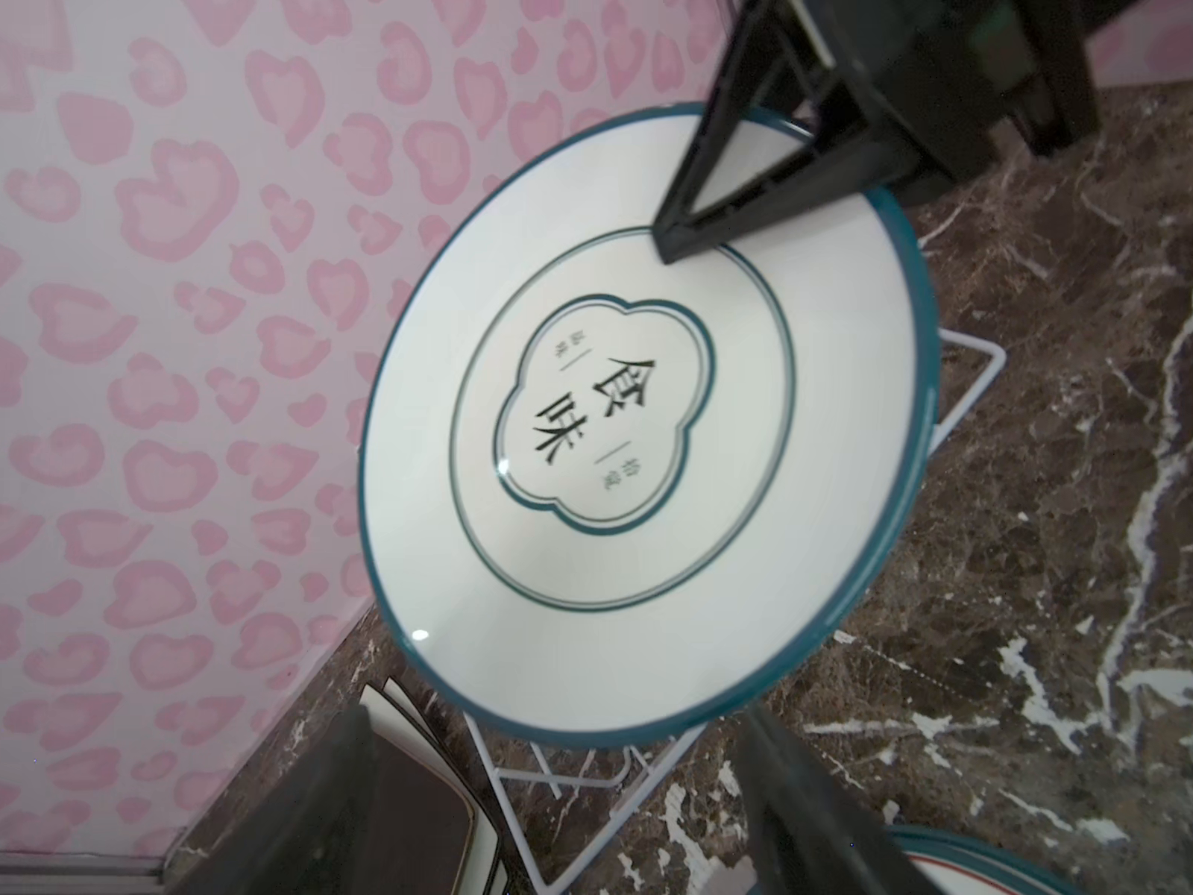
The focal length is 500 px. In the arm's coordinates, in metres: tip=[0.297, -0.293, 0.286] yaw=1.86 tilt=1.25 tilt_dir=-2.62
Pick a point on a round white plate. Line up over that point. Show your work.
Round white plate: pixel (647, 442)
Where the gripper would land: (832, 848)
Gap right in the image: about 0.018 m (measured in the arm's xy plane; from this camera angle, the point appears left of the landing spot)
Gap up in the image: about 0.083 m
Image right, in the arm's axes = (cos(yaw), sin(yaw)) = (cos(1.86), sin(1.86)) = (-0.285, 0.958)
Image up, in the arm's axes = (-sin(yaw), cos(yaw)) = (-0.958, -0.285)
Move = gap right * image right + gap up * image up = 0.018 * (-0.285, 0.958) + 0.083 * (-0.958, -0.285) = (-0.085, -0.006) m
Target = tip + move = (0.297, -0.293) + (-0.085, -0.006) = (0.212, -0.299) m
Length of the move = sqrt((-0.085)^2 + (-0.006)^2) = 0.085 m
Lined up before moving (within 0.02 m)? 0.085 >= 0.02, so no
